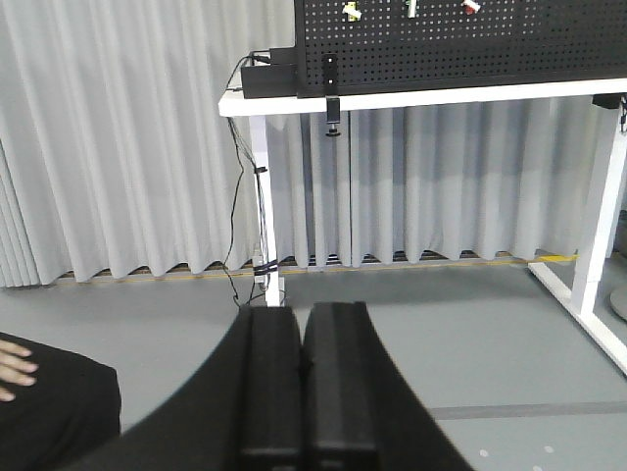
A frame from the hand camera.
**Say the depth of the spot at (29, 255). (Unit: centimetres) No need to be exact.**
197

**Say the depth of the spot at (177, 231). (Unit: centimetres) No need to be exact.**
202

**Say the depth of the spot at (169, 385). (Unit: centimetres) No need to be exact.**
146

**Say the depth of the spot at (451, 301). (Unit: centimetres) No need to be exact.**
180

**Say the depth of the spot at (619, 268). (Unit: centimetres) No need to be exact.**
195

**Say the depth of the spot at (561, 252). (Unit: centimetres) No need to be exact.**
206

